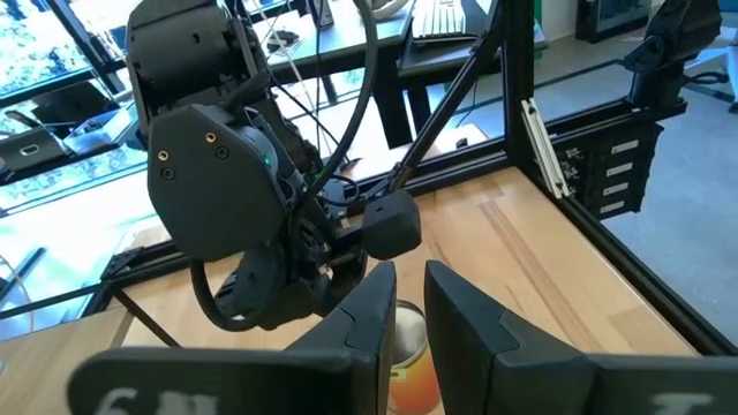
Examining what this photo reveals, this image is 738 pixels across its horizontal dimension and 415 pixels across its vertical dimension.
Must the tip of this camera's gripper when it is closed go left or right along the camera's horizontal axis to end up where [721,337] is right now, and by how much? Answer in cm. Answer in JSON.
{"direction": "right", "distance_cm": 30.9}

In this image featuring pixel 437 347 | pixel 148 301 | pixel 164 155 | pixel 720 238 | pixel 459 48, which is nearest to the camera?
pixel 437 347

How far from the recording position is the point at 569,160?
638 mm

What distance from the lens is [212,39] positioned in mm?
212

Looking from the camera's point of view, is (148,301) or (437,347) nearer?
(437,347)

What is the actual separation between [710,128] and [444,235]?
6.957 feet

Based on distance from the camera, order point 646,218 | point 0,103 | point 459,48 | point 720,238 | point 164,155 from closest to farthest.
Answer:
point 164,155, point 459,48, point 720,238, point 646,218, point 0,103

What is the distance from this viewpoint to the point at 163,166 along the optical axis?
18.0cm

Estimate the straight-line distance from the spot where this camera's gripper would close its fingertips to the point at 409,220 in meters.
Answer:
0.167

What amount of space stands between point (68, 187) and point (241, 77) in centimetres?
388.7

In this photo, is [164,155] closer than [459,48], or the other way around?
[164,155]

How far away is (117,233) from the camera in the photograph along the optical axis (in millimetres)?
2557

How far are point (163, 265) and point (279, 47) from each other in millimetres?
667

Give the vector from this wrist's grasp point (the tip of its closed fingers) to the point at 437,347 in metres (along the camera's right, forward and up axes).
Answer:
(0.005, -0.021, -0.014)

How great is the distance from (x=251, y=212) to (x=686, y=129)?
2432mm

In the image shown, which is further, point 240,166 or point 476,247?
point 476,247

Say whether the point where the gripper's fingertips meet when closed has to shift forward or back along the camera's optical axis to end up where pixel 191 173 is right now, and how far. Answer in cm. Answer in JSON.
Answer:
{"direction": "forward", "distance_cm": 7.3}

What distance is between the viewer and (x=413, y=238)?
0.276 meters

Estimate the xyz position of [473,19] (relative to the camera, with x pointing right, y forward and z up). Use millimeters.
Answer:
(283, 1039, 539)

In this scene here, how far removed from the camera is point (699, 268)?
129.2 centimetres

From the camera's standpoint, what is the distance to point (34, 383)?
315 mm

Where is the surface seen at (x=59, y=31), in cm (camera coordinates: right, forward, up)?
(-222.6, 262.8, 127.9)

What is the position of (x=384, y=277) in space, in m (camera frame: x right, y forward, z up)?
(0.003, 0.092, -0.016)

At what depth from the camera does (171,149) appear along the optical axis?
17.8 centimetres

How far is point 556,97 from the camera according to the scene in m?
2.606

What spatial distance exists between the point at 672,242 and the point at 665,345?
1.358 meters

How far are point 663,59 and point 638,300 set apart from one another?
387 mm
